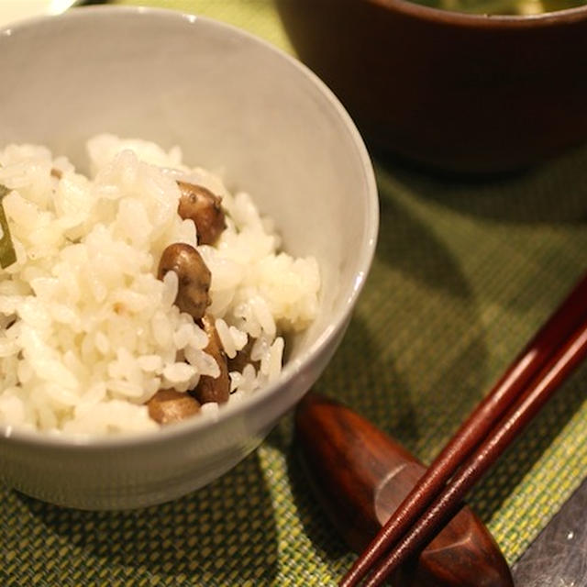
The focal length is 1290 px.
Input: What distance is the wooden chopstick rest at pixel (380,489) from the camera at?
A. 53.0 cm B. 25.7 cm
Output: B
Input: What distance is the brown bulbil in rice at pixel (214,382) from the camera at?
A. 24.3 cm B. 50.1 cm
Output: A
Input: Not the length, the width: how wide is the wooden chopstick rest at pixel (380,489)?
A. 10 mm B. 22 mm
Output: B
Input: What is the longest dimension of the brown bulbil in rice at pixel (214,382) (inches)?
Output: 0.6 in
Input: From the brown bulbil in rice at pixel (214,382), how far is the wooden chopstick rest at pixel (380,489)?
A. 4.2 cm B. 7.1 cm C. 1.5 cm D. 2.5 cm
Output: A
